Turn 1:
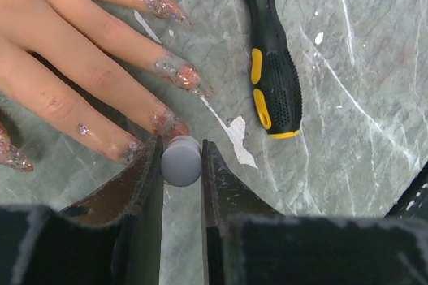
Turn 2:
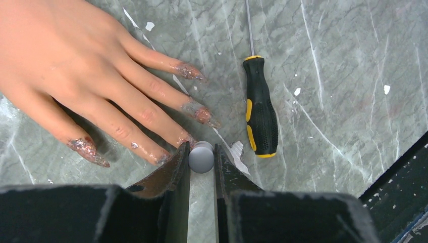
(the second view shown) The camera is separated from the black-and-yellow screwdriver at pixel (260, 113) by 17.6 centimetres.
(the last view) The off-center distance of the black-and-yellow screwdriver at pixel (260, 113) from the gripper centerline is 4.3 centimetres to the right.
